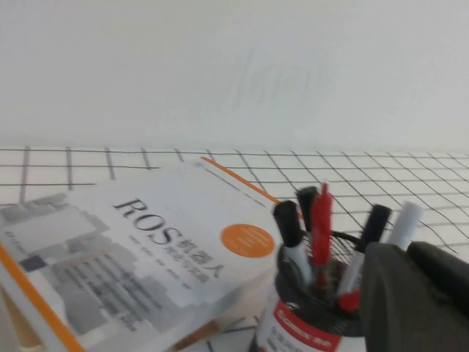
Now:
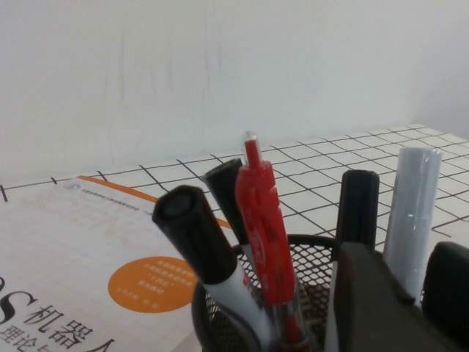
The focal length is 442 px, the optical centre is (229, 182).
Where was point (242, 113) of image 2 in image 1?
[323, 122]
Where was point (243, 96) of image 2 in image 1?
[327, 109]
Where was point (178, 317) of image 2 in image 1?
[258, 262]
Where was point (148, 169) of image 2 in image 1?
[243, 155]
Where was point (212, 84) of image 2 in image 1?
[304, 97]
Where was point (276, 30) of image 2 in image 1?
[366, 61]
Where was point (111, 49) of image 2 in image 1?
[236, 64]
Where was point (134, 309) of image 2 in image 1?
[234, 252]
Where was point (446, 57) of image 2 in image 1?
out of view
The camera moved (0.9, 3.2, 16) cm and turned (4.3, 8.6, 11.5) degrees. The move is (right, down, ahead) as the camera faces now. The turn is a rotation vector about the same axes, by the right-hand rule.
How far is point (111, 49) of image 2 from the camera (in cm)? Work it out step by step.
In image 1: (236, 64)
Lens distortion: small
With the camera's turn undone = (236, 64) rotated by (-4.3, -8.6, -11.5) degrees = (150, 105)
Shift in y = 105 - 49 = 56 px
Pixels from centre = 105 - 182 = -77 px
Depth = (focal length * move down - pixels from centre * move ahead) / shift = (442 * 3.2 - (-77) * 16) / 56 = (1414.4 - (-1232)) / 56 = 2646.4 / 56 = 47.3 cm
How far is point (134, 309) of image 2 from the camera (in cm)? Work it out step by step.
In image 1: (234, 252)
Lens distortion: small
With the camera's turn undone = (234, 252) rotated by (-4.3, -8.6, -11.5) degrees = (185, 291)
Shift in x = 185 - 134 = 51 px
Pixels from centre = 185 - 229 = -44 px
Depth = (focal length * move right - pixels from centre * move ahead) / shift = (442 * 0.9 - (-44) * 16) / 51 = (397.8 - (-704)) / 51 = 1101.8 / 51 = 21.6 cm
